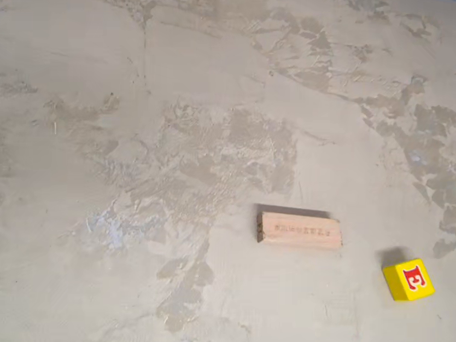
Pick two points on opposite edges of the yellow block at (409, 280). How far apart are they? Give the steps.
Real size ≈ 3.5 cm
Edges: (389, 286), (427, 275)
Size in the image = √((427 - 389)² + (286 - 275)²) = 40 px
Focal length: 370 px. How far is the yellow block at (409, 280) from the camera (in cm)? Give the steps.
Depth = focal length · real size / size in the image = 370 · 3.5 / 40 = 32.4 cm
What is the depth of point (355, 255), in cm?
34.5
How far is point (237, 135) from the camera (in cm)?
37.9
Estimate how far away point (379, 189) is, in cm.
37.8
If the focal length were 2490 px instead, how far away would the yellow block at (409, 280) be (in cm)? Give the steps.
Depth = focal length · real size / size in the image = 2490 · 3.5 / 40 = 217.9 cm
